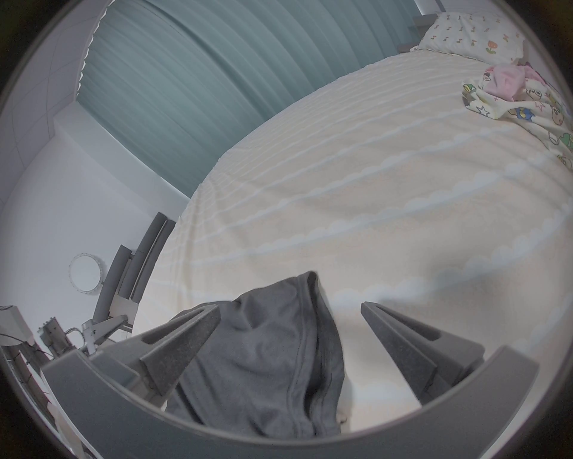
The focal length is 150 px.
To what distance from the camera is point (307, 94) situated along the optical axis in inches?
39.08

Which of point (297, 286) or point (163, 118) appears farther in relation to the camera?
point (163, 118)

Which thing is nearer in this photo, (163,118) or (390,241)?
(390,241)

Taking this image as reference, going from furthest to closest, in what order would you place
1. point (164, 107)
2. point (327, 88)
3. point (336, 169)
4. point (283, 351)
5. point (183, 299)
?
point (164, 107), point (327, 88), point (183, 299), point (336, 169), point (283, 351)

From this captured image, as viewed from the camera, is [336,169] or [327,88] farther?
[327,88]

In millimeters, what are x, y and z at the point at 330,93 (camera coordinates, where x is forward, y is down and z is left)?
(519, -584, -193)

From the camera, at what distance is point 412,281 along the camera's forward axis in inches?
3.91

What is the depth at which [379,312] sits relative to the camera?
0.07m

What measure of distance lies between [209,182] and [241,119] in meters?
0.84

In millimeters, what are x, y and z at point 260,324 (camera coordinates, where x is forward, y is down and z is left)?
(147, 100, 27)

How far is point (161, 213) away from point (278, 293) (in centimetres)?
235.0

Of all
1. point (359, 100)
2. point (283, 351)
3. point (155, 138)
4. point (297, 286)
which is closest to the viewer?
point (283, 351)

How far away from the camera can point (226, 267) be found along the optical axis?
25.8 cm

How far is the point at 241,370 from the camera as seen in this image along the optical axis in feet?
0.40

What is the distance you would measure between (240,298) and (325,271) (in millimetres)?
115

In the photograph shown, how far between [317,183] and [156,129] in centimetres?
209.0

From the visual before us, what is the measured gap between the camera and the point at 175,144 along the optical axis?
1.41m

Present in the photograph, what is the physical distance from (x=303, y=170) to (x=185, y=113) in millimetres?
1681

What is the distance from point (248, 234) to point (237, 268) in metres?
0.06

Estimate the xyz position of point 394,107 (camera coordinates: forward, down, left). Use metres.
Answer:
(0.224, -0.253, -0.225)

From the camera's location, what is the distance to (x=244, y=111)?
3.771 ft

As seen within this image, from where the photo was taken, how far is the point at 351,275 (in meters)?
0.13

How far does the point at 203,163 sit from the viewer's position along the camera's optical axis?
5.373ft
